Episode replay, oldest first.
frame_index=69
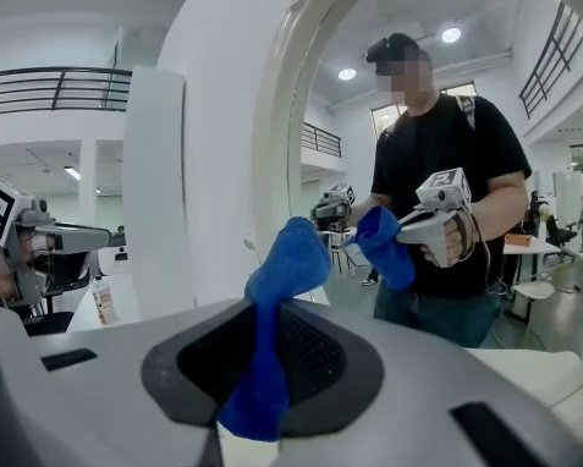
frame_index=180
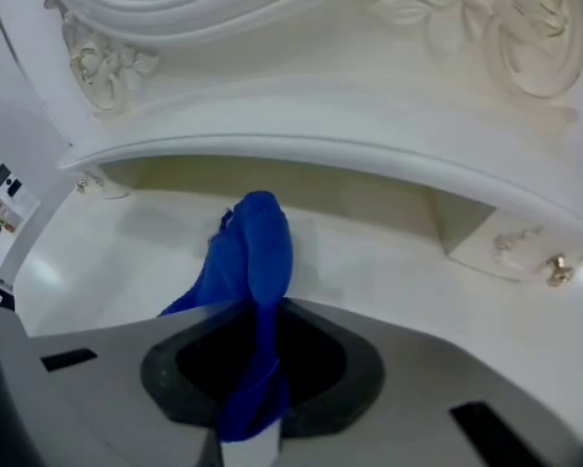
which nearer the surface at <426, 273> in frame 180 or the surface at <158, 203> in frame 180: The surface at <426, 273> in frame 180
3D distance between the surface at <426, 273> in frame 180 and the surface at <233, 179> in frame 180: 8 in
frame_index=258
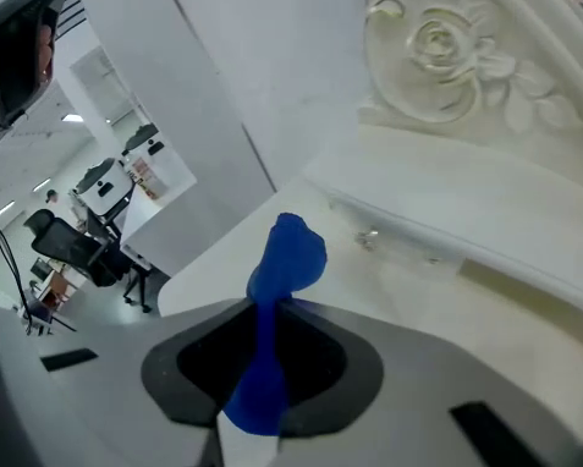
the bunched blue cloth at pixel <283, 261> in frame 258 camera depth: 4 in
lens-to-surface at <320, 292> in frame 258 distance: 8 in
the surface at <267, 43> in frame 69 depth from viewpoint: 10 in
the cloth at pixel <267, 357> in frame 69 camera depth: 4 in
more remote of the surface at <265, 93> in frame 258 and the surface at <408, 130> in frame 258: The surface at <265, 93> in frame 258
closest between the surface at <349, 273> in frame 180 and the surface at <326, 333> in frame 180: The surface at <326, 333> in frame 180
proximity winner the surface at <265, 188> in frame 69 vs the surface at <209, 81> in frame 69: The surface at <265, 188> in frame 69
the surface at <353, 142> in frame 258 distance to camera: 9 in
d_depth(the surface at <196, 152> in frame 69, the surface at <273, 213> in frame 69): 12 in
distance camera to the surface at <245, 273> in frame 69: 17 in
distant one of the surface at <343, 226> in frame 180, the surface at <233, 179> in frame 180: The surface at <233, 179> in frame 180
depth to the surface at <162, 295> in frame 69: 26 in
